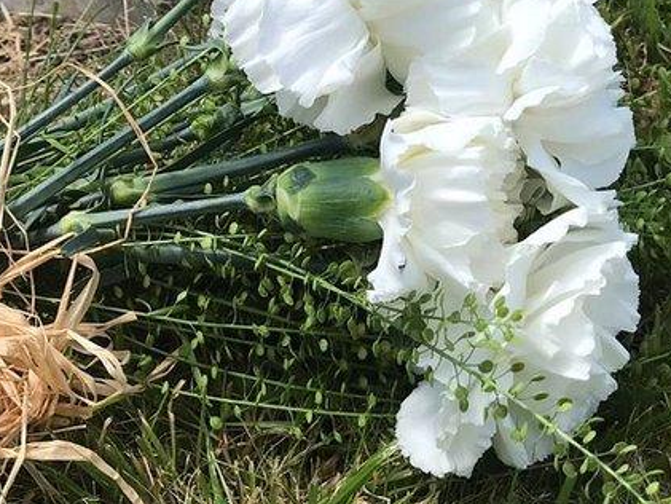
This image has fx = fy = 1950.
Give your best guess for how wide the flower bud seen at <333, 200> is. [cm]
2.3 centimetres
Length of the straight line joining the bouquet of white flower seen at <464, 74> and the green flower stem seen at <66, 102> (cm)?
14.0 centimetres
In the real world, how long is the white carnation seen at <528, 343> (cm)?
8.7 centimetres
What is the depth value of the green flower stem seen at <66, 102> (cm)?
62.2 centimetres
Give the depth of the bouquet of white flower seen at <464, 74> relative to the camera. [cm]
53.8 centimetres
